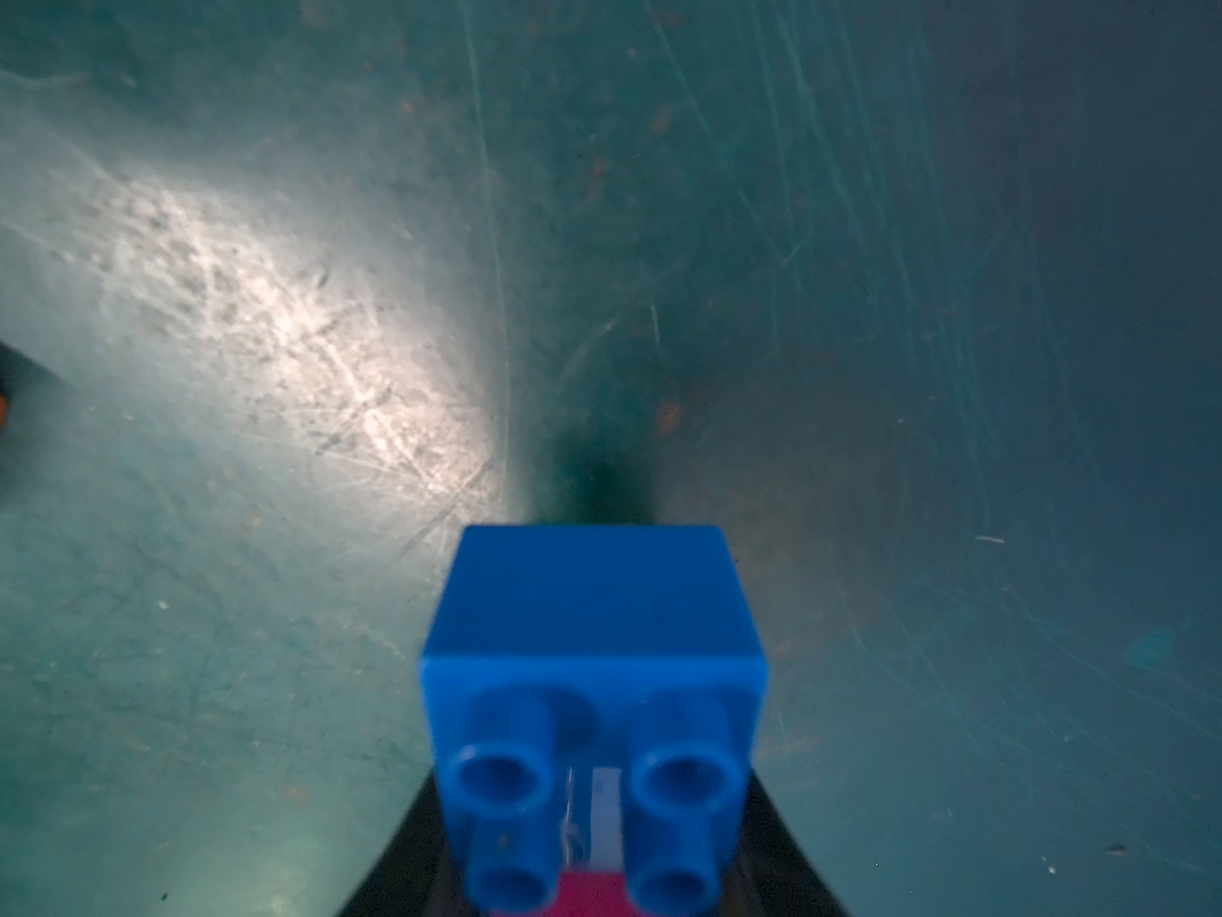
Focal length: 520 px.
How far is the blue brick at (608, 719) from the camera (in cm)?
6.5
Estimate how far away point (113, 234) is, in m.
0.085
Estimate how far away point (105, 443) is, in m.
0.099
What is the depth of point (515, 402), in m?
0.099
